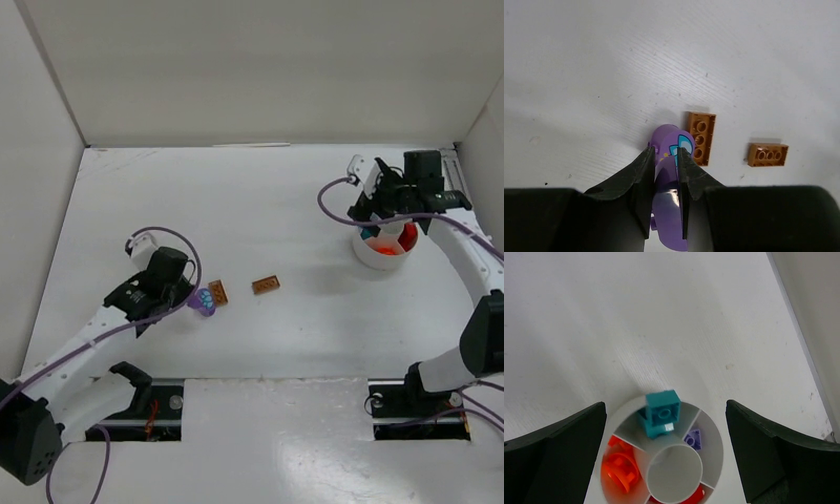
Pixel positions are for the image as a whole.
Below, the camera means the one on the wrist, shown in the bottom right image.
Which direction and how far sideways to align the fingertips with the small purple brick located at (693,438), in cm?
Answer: 3.4 right
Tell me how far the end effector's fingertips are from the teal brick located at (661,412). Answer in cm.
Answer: 7.0
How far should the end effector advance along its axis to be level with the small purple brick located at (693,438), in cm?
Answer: 4.3
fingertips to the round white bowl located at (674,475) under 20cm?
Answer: Yep
